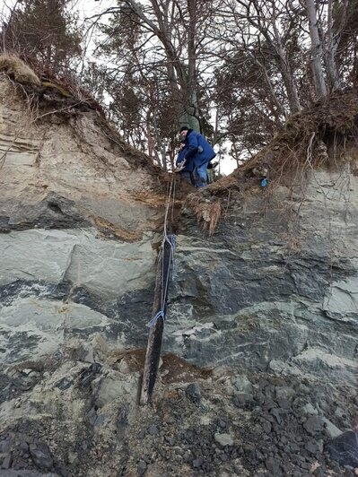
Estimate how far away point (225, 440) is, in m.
3.27
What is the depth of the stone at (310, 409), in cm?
358.2
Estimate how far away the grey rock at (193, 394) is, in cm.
371.8
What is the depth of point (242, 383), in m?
3.86
